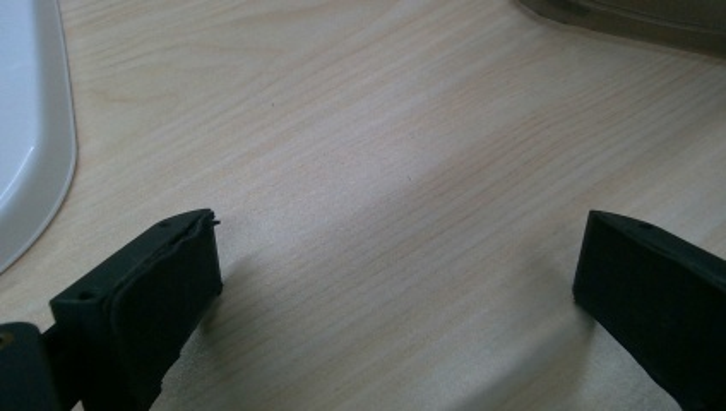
When pixel [653, 21] and pixel [368, 144] are compared by camera distance, the farther is pixel [653, 21].
Relative to the camera, pixel [617, 232] sits at a depth of 7.4 centimetres.
Seen from the camera, pixel [33, 189] lies at a depth of 10.4 centimetres.
The scene depth at pixel [535, 187] is 11.3 centimetres.
In the real scene, pixel [141, 192] and pixel [368, 144] are separated by 7.1 centimetres, point to point.
